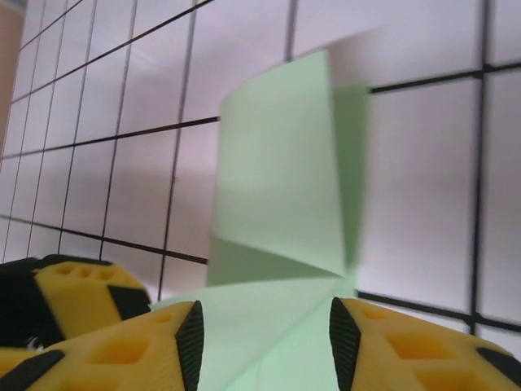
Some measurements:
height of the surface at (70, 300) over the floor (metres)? It's 0.073 metres up.
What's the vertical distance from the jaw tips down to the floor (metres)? The drop is 0.075 metres.
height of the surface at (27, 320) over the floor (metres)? It's 0.086 metres up.
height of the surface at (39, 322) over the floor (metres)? Its height is 0.081 metres.
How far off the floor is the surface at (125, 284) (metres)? It's 0.053 metres up.
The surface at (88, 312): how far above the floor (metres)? Its height is 0.065 metres.
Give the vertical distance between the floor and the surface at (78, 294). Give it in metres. Its height is 0.071 metres.
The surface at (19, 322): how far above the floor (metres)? Its height is 0.089 metres.
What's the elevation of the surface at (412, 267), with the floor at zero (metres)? It's 0.000 metres up.
